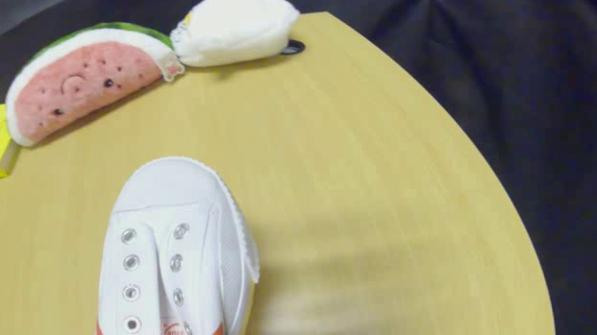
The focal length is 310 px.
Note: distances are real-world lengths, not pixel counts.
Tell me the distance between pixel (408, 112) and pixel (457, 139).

7.3 cm

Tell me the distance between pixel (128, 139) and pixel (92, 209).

12.7 cm

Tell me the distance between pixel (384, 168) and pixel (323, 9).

59.0 cm

